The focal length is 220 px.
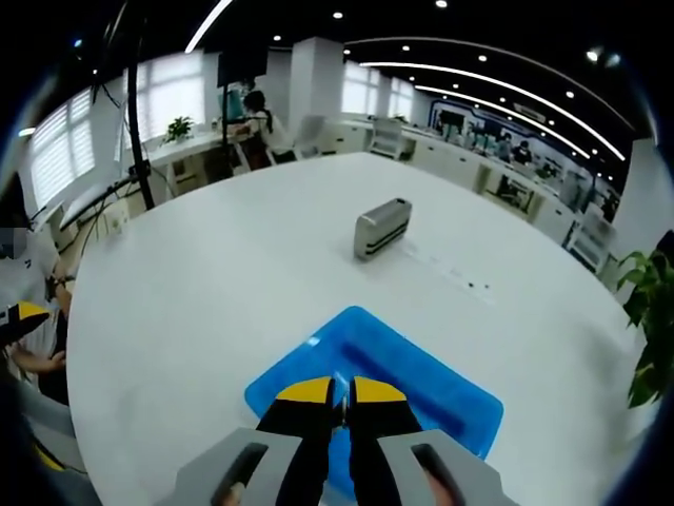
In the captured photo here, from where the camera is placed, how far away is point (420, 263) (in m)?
0.332

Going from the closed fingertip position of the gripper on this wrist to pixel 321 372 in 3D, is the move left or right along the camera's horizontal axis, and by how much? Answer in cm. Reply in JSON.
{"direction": "left", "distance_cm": 2.1}

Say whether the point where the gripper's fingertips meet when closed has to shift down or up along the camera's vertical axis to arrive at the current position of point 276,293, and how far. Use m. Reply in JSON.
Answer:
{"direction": "up", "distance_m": 0.034}

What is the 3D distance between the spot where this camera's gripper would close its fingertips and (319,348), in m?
0.054

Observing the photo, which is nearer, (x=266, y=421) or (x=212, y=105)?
(x=266, y=421)

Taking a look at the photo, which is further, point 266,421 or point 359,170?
point 359,170

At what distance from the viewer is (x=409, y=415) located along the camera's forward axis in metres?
0.069

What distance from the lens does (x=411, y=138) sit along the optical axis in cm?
222.2

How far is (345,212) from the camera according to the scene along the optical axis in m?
0.438

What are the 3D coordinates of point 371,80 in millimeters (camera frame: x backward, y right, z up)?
(-4137, 817, 4906)

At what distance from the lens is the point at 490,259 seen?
36.3cm

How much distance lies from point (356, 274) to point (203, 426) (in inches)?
10.16

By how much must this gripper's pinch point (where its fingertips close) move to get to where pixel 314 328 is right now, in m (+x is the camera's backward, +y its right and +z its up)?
(-0.107, -0.031, 0.000)

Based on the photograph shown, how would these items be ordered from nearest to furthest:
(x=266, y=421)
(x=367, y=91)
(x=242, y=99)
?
(x=266, y=421)
(x=242, y=99)
(x=367, y=91)

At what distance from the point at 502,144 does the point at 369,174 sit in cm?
511.3

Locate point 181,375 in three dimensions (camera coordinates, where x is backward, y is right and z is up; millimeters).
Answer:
(-166, -160, -106)

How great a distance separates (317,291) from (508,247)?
0.452m

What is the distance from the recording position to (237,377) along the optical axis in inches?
7.04

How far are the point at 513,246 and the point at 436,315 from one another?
14.35 inches

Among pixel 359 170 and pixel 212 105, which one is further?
pixel 212 105

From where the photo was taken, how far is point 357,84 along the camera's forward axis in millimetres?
4066

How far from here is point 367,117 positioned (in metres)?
4.874

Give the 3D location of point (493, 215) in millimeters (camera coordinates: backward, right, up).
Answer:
(-547, 469, 169)

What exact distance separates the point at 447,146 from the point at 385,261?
8.070ft

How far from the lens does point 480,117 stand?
359.0 centimetres

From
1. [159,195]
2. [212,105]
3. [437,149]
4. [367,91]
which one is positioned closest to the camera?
[159,195]

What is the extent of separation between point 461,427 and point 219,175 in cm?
269.7
